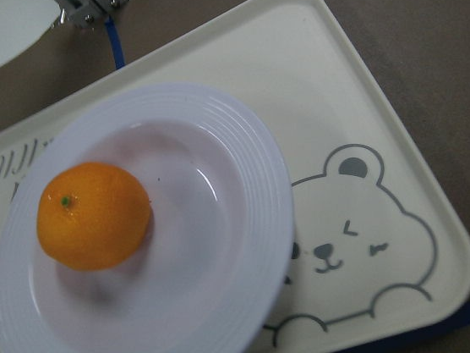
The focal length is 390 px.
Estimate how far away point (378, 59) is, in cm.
27.2
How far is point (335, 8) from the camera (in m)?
0.305
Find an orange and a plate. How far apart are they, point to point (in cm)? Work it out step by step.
Orange: pixel (95, 205), depth ≈ 22.0 cm
Plate: pixel (198, 287), depth ≈ 22.5 cm
Difference in the image plane ≈ 7.5 cm
Depth difference = 22.5 − 22.0 = 0.5 cm
Total distance = √(difference in the image plane² + depth difference²) = √(7.5² + 0.5²) = 7.5 cm
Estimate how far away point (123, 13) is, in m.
0.402
